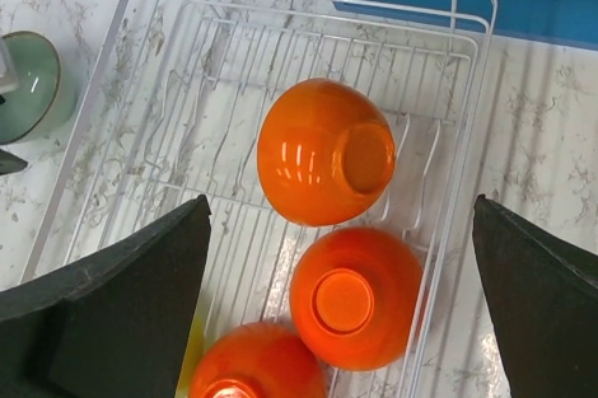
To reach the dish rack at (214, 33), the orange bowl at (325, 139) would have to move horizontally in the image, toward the left.
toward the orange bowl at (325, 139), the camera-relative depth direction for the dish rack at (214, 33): closer
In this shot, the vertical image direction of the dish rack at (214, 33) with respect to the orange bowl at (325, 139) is up.
